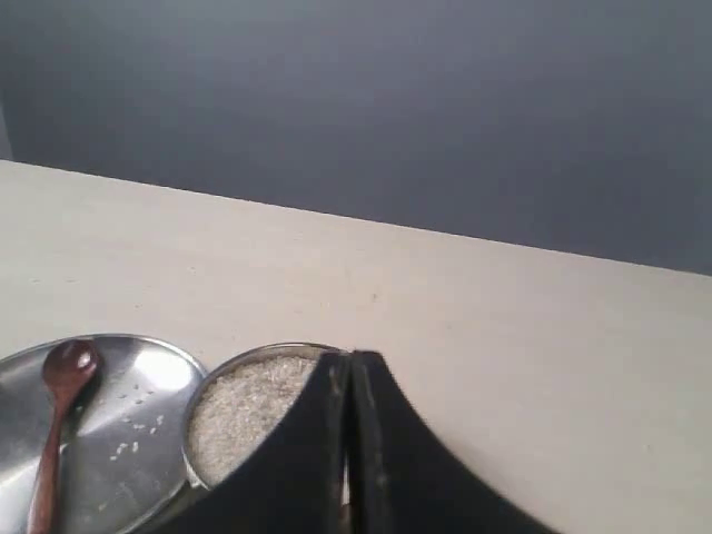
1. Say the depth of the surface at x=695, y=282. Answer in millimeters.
665 mm.
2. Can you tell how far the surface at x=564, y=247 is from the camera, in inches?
38.4 in.
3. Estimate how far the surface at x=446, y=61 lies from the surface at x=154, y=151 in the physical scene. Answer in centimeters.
56.1 cm.
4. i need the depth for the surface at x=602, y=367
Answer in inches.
20.0 in.
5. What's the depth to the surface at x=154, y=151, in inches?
40.8 in.
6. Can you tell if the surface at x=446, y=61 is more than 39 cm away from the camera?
Yep.
